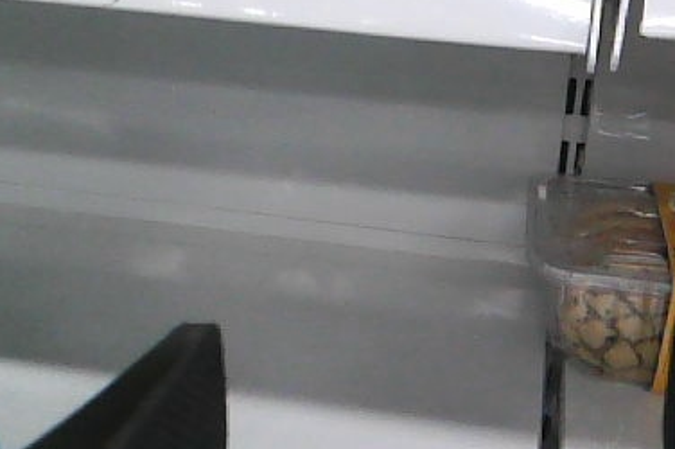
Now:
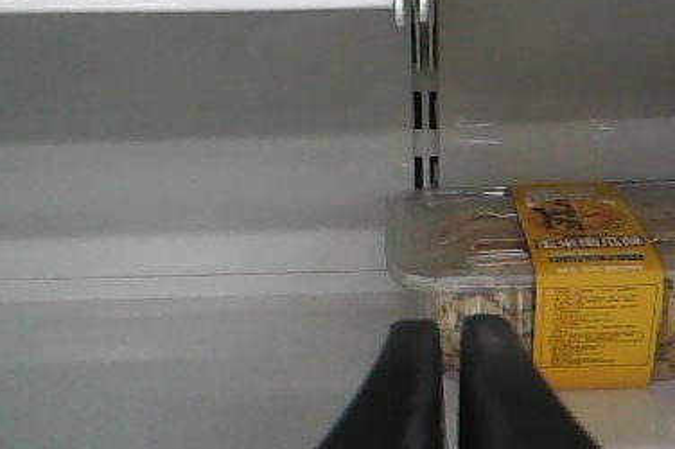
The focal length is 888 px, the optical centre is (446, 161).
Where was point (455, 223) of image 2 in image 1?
[595, 216]
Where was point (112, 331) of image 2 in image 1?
[262, 266]
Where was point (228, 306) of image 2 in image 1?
[367, 257]
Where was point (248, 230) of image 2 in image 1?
[394, 190]
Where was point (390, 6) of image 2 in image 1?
[583, 52]
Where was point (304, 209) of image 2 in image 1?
[448, 177]
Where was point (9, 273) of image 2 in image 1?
[177, 199]
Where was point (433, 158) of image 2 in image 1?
[580, 145]
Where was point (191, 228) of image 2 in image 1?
[341, 181]
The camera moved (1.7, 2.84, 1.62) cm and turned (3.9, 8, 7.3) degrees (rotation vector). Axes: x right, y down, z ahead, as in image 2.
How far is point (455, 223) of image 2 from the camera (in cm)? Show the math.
Same point in image 1: (595, 216)
Lens distortion: small
Without the rotation = (595, 216) rotated by (-3.9, -8, -7.3) degrees = (480, 264)
Disparity in y = 264 - 223 = 41 px
Pixels from centre = 264 - 161 = 103 px
Depth = (focal length · move down - pixels from centre · move ahead) / disparity = (888 · 2.84 - 103 · 1.62) / 41 = (2521.92 - 166.86) / 41 = 2355.06 / 41 = 57.4 cm
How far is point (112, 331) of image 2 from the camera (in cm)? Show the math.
Same point in image 1: (262, 266)
Lens distortion: small
Without the rotation = (262, 266) rotated by (-3.9, -8, -7.3) degrees = (145, 365)
Disparity in y = 365 - 331 = 34 px
Pixels from centre = 365 - 161 = 204 px
Depth = (focal length · move down - pixels from centre · move ahead) / disparity = (888 · 2.84 - 204 · 1.62) / 34 = (2521.92 - 330.48) / 34 = 2191.44 / 34 = 64.5 cm
